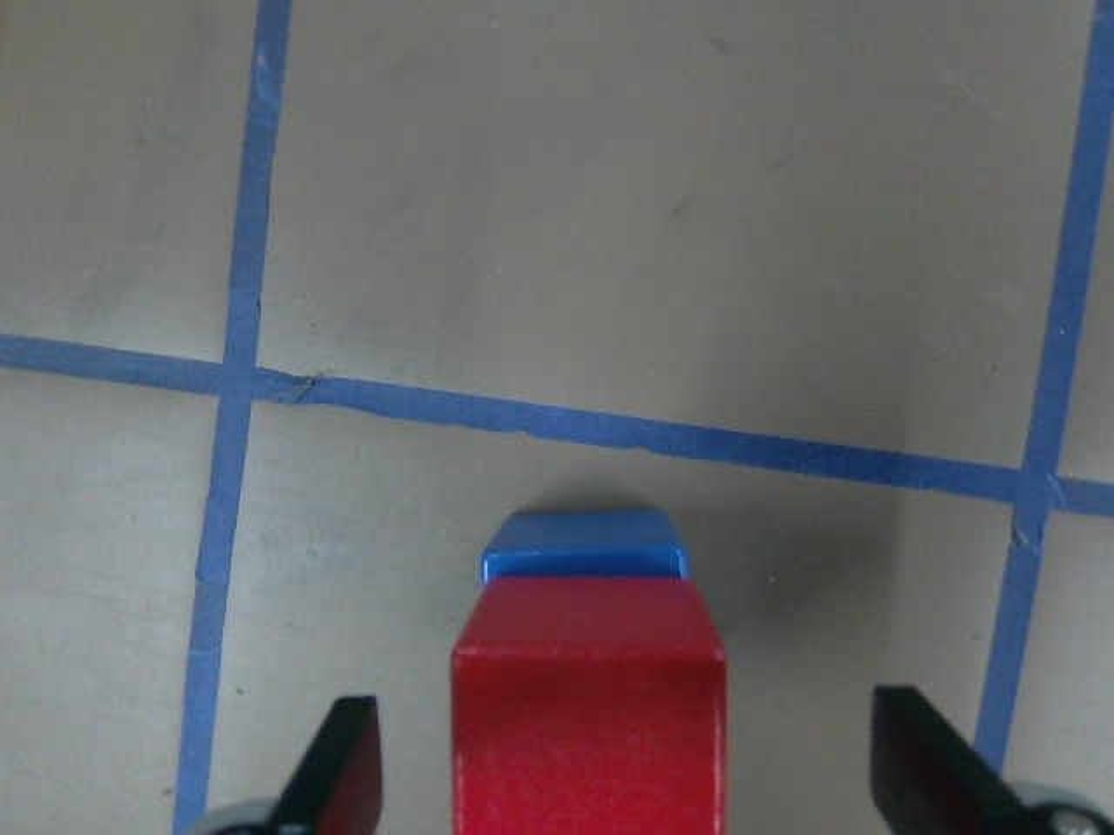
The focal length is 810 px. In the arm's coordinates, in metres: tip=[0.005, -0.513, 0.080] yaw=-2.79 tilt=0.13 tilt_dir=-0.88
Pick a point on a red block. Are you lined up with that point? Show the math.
Red block: at (589, 724)
Spot straight below the gripper: (620, 708)
Error right in the picture ≈ -0.006 m
Error up in the picture ≈ 0.001 m
Picture right, in the arm's axes = (cos(yaw), sin(yaw)) = (cos(-2.79), sin(-2.79)) = (-0.939, -0.344)
Picture up, in the arm's axes = (-sin(yaw), cos(yaw)) = (0.344, -0.939)
Move = error right * picture right + error up * picture up = -0.006 * (-0.939, -0.344) + 0.001 * (0.344, -0.939) = (0.006, 0.001) m
Goal = tip + move = (0.005, -0.513) + (0.006, 0.001) = (0.011, -0.512) m
Distance to move = sqrt(0.006^2 + 0.001^2) = 0.006 m
Lined up (within 0.02 m)? 0.006 < 0.02, so yes
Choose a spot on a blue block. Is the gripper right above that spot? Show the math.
Blue block: at (585, 541)
Spot straight below the gripper: (620, 708)
Error right in the picture ≈ -0.007 m
Error up in the picture ≈ 0.027 m
Picture right, in the arm's axes = (cos(yaw), sin(yaw)) = (cos(-2.79), sin(-2.79)) = (-0.939, -0.344)
Picture up, in the arm's axes = (-sin(yaw), cos(yaw)) = (0.344, -0.939)
Move = error right * picture right + error up * picture up = -0.007 * (-0.939, -0.344) + 0.027 * (0.344, -0.939) = (0.016, -0.023) m
Goal = tip + move = (0.005, -0.513) + (0.016, -0.023) = (0.021, -0.536) m
Distance to move = sqrt(0.016^2 + (-0.023)^2) = 0.028 m
Lined up (within 0.02 m)? 0.028 >= 0.02, so no
